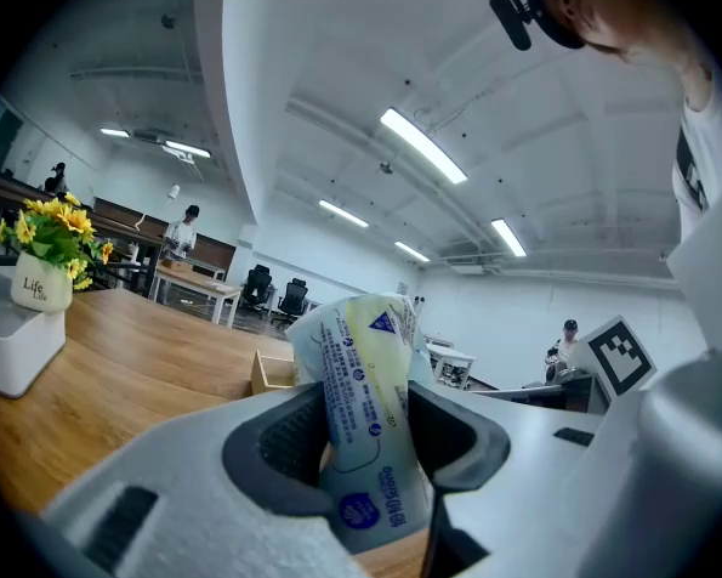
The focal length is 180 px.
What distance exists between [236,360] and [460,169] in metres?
2.605

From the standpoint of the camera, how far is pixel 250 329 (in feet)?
9.931

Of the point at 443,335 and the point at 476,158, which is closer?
the point at 476,158

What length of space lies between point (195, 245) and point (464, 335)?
782.7 centimetres

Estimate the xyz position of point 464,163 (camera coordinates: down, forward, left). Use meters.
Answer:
(-2.109, 2.479, -1.700)

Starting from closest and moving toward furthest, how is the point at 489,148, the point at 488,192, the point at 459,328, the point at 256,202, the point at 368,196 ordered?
the point at 489,148, the point at 488,192, the point at 256,202, the point at 368,196, the point at 459,328

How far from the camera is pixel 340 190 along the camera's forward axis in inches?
161.75

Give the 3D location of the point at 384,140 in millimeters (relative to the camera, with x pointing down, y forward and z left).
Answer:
(-2467, 2560, -369)

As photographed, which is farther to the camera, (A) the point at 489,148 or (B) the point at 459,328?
(B) the point at 459,328

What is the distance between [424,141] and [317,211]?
4080mm

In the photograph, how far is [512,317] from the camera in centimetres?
377.6

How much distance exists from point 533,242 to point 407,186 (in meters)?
3.365

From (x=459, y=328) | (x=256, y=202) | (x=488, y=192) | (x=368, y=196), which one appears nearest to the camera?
(x=488, y=192)

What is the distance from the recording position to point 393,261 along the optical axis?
6388mm

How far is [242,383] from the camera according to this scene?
371mm

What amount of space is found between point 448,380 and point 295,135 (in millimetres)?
5859

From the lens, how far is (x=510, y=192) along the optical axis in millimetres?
2577

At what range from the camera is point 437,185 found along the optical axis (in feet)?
10.214

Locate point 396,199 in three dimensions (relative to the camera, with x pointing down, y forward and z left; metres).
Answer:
(-2.064, 3.966, -0.803)

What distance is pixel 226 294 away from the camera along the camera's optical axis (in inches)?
57.75

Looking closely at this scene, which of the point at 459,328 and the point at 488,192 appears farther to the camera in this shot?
the point at 459,328

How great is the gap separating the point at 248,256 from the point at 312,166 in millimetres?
2795

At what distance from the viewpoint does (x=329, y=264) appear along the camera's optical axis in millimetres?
5470
